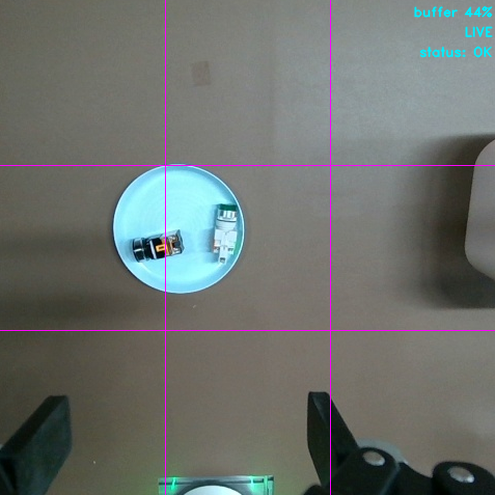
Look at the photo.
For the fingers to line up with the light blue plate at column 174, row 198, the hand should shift 0.051 meters left.
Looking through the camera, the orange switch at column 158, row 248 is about 0.563 meters away.
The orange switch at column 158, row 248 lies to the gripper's left.
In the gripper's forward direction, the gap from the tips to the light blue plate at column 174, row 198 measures 0.421 meters.
